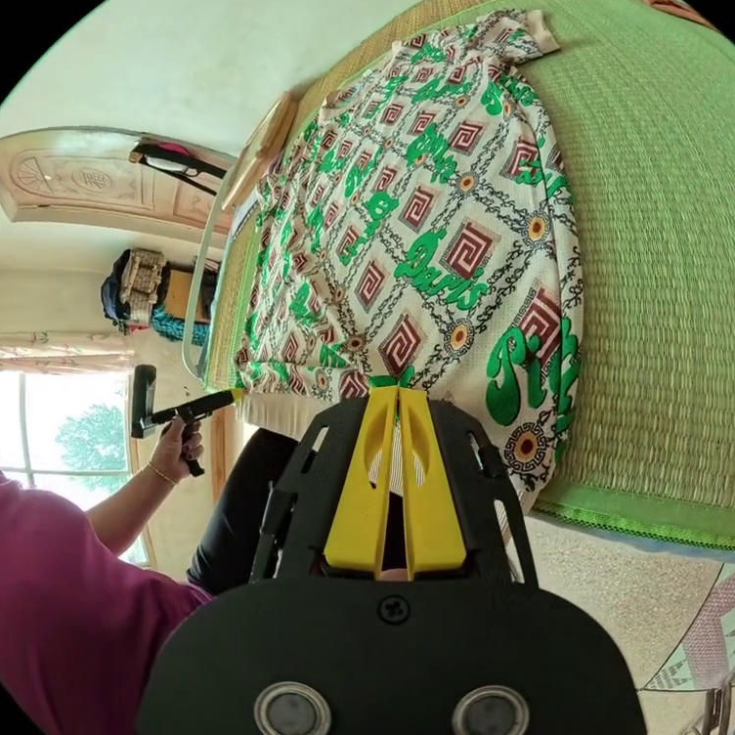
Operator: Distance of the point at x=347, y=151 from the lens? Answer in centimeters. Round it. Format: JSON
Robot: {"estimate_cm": 37}
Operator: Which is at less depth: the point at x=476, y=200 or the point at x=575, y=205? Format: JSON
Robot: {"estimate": "point at x=575, y=205"}
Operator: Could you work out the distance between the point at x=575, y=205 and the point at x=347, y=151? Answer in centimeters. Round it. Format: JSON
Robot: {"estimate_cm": 37}
